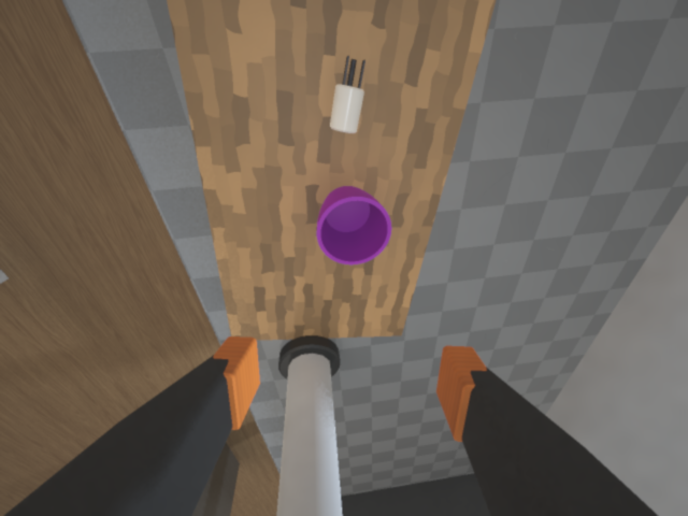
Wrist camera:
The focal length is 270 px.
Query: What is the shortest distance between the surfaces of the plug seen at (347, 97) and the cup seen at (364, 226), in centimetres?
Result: 4.6
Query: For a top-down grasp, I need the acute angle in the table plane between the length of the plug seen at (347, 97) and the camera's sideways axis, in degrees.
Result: 79
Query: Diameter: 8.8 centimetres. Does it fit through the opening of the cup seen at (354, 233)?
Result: no
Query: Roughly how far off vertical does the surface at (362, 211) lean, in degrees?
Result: 89
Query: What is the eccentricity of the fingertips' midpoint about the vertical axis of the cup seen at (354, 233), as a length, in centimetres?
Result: 3.7
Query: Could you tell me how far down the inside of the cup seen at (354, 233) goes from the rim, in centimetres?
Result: 5.0
